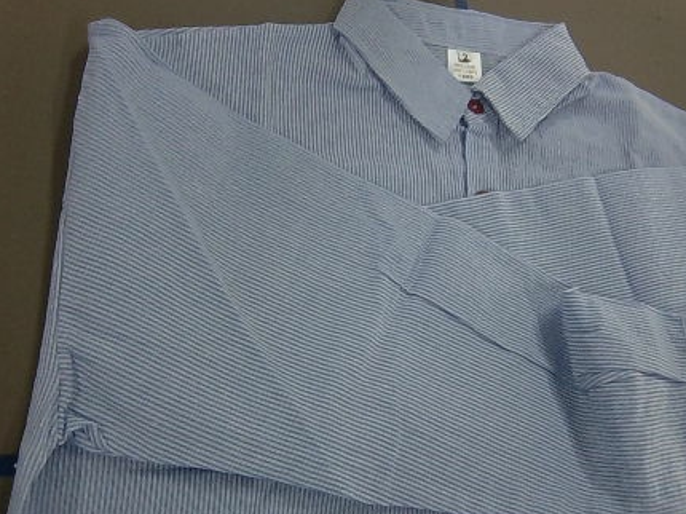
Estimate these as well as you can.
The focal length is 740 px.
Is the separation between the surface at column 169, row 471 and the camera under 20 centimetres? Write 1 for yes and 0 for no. 0
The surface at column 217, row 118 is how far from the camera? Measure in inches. 17.5 inches.
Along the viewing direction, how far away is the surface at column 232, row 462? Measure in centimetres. 37.4 centimetres.
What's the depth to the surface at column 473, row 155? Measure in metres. 0.490 metres.
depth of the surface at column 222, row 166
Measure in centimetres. 43.3 centimetres.
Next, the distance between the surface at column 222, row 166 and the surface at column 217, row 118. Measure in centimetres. 3.2 centimetres.
